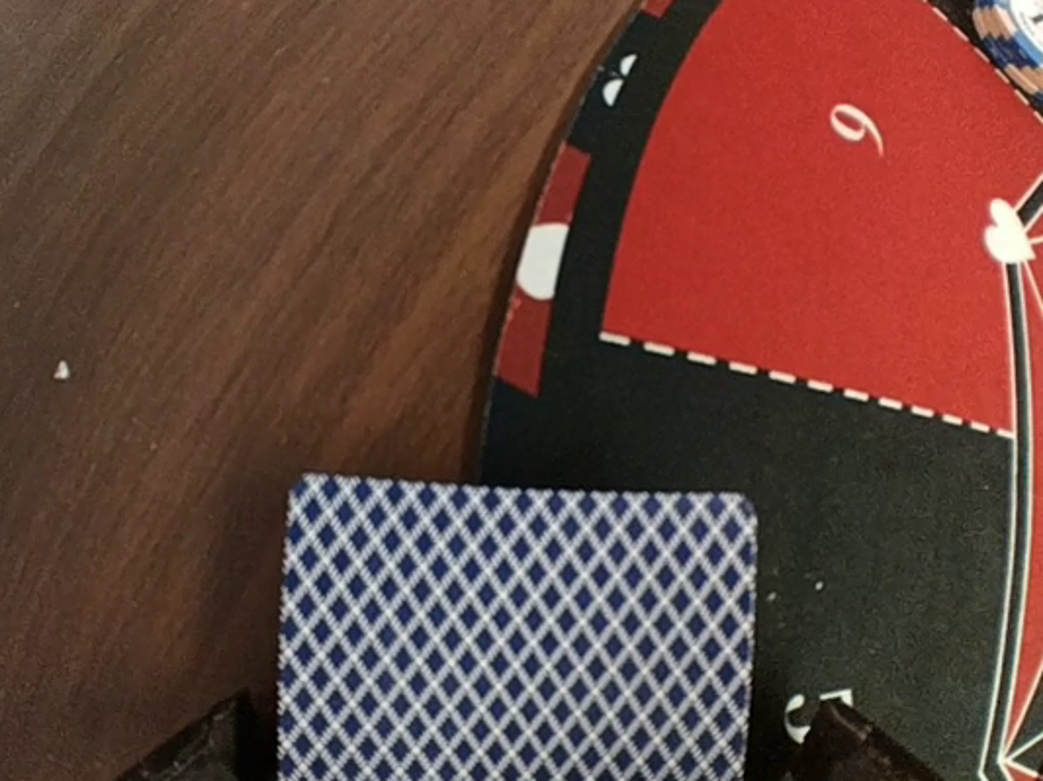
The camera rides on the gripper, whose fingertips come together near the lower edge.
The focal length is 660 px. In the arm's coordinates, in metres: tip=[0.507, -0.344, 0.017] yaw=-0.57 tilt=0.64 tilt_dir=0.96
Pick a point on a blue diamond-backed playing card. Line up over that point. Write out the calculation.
Blue diamond-backed playing card: at (517, 666)
Where the gripper would land: (532, 748)
Gap right in the image ≈ -0.002 m
Gap up in the image ≈ 0.018 m
Image right, in the arm's axes = (cos(yaw), sin(yaw)) = (cos(-0.57), sin(-0.57)) = (0.842, -0.540)
Image up, in the arm's axes = (-sin(yaw), cos(yaw)) = (0.540, 0.842)
Move = gap right * image right + gap up * image up = -0.002 * (0.842, -0.540) + 0.018 * (0.540, 0.842) = (0.008, 0.016) m
Target = tip + move = (0.507, -0.344) + (0.008, 0.016) = (0.515, -0.328) m
Length of the move = sqrt(0.008^2 + 0.016^2) = 0.018 m
Already lined up (within 0.02 m)? 0.018 < 0.02, so yes
